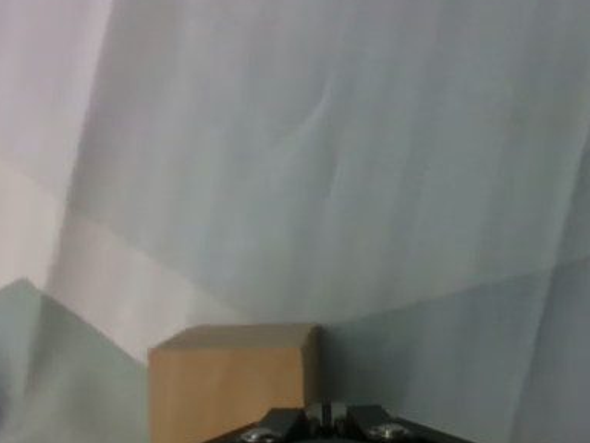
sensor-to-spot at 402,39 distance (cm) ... 31
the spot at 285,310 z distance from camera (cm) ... 31
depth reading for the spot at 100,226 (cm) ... 32
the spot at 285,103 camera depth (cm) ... 32
